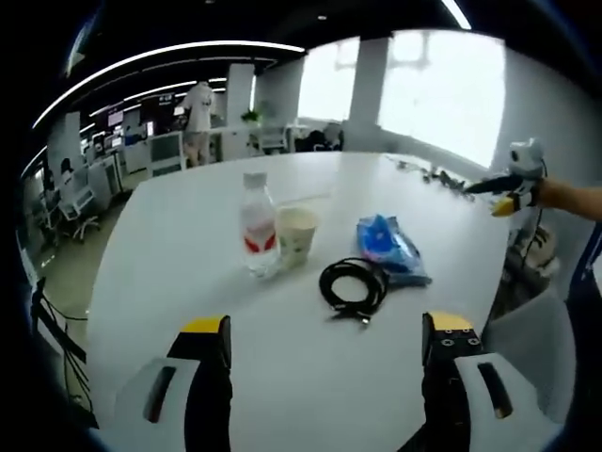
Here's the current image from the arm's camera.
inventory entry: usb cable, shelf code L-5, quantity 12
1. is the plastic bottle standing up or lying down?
standing upright
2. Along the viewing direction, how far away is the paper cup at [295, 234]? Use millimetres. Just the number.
318
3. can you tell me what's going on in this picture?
two gripper arms face a white table in an office, with a bottle, a cup, a coiled cable and a blue packet on it.
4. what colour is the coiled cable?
the coiled cable is black.
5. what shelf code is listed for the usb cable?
the shelf code is L-5.
